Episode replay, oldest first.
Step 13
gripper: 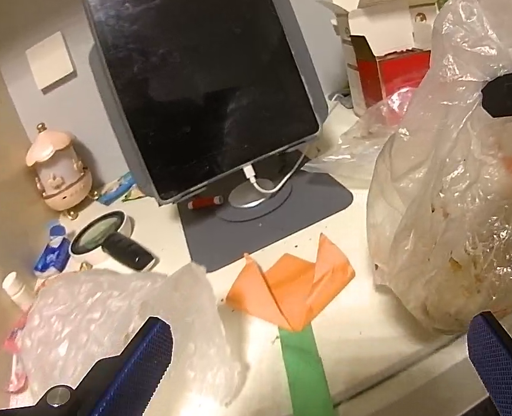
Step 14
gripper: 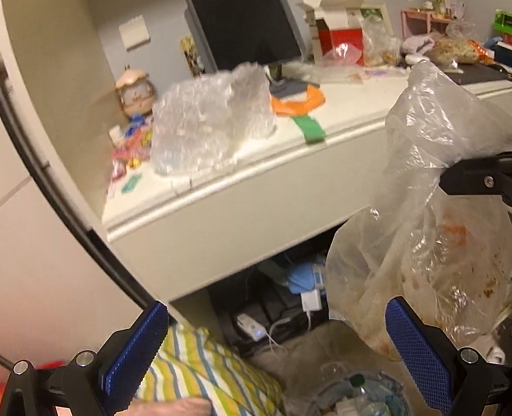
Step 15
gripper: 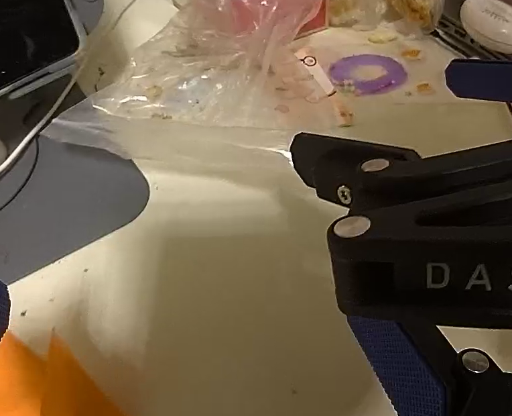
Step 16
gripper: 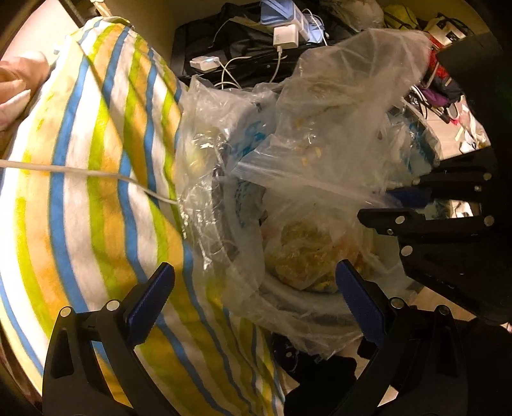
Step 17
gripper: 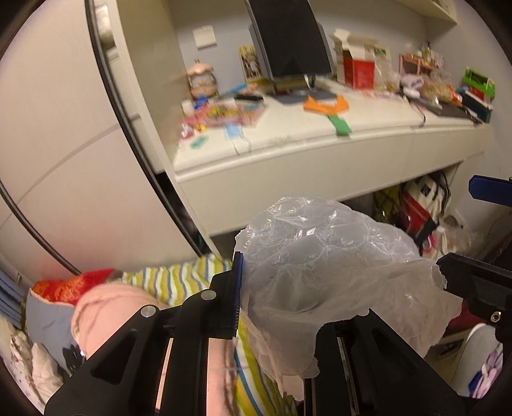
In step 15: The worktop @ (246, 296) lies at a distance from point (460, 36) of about 29.0 cm.
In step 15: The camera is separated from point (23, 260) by 20.0 cm.
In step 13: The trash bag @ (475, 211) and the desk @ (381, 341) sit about 14.8 cm from each other.
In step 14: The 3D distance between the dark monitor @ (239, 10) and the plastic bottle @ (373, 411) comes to 96.8 cm.
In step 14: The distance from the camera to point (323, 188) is 42.6 cm.
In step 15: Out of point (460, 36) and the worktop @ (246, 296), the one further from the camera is point (460, 36).
